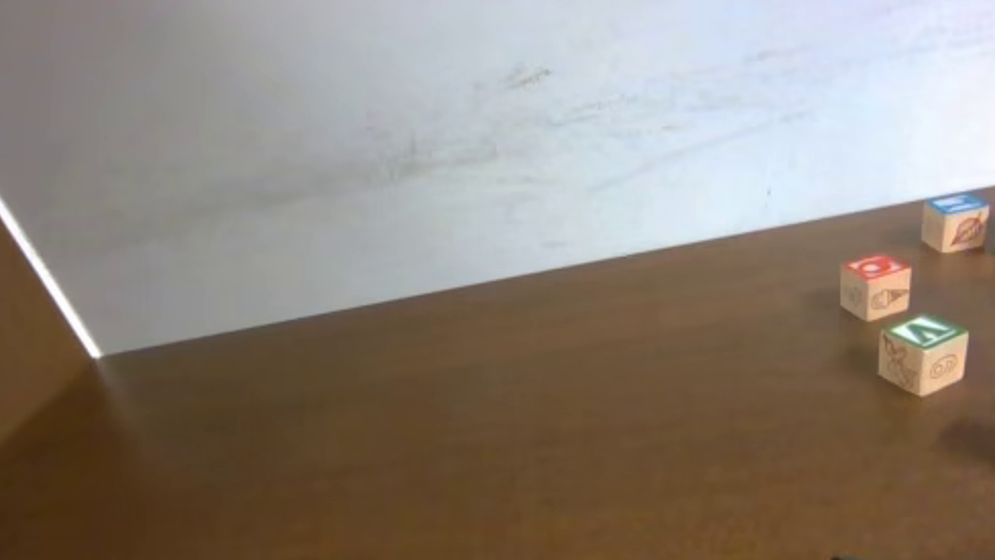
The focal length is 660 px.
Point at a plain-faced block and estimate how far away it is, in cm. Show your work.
Pixel: (873, 277)
Opposite edges: (875, 255), (875, 318)
Size in the image = 318 − 255 = 63 px
Physical size ≈ 4.1 cm
Distance from the camera = focal length × physical size ÷ size in the image = 660 × 4.1 ÷ 63 = 43.0 cm
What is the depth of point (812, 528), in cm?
29.8
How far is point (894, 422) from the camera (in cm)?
34.2
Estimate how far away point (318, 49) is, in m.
0.548
